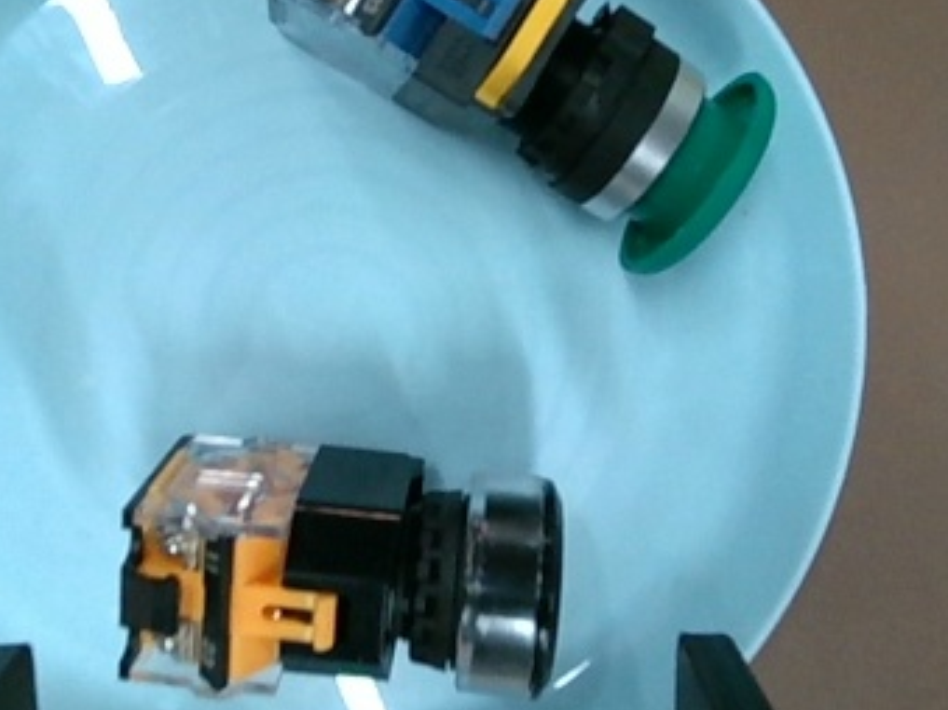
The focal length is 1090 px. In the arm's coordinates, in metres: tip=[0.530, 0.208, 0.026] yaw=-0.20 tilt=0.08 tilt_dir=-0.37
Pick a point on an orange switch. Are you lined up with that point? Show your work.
Orange switch: pixel (339, 574)
Going straight down, the gripper lands at: (363, 661)
Offset right in the image: about -0.003 m
Offset up in the image: about 0.015 m
Image right, in the arm's axes = (cos(yaw), sin(yaw)) = (cos(-0.20), sin(-0.20)) = (0.980, -0.199)
Image up, in the arm's axes = (-sin(yaw), cos(yaw)) = (0.199, 0.980)
Move = offset right * image right + offset up * image up = -0.003 * (0.980, -0.199) + 0.015 * (0.199, 0.980) = (0.000, 0.015) m
Goal = tip + move = (0.530, 0.208) + (0.000, 0.015) = (0.530, 0.223) m
Distance to move = sqrt(0.000^2 + 0.015^2) = 0.015 m
Lined up (within 0.02 m)? 0.015 < 0.02, so yes
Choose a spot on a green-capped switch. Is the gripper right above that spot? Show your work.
Green-capped switch: pixel (513, 54)
Going straight down, the gripper lands at: (363, 661)
Offset right in the image: about 0.025 m
Offset up in the image: about 0.092 m
Image right, in the arm's axes = (cos(yaw), sin(yaw)) = (cos(-0.20), sin(-0.20)) = (0.980, -0.199)
Image up, in the arm's axes = (-sin(yaw), cos(yaw)) = (0.199, 0.980)
Move = offset right * image right + offset up * image up = 0.025 * (0.980, -0.199) + 0.092 * (0.199, 0.980) = (0.043, 0.085) m
Goal = tip + move = (0.530, 0.208) + (0.043, 0.085) = (0.573, 0.293) m
Distance to move = sqrt(0.043^2 + 0.085^2) = 0.095 m
Lined up (within 0.02 m)? 0.095 >= 0.02, so no
